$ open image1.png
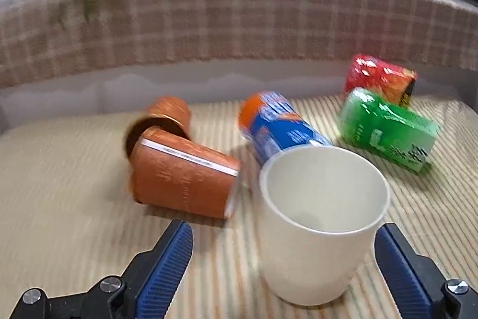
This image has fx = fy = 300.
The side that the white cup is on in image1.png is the right.
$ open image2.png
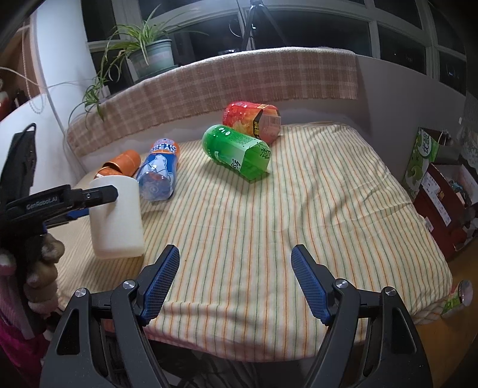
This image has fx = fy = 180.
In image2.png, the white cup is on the left.
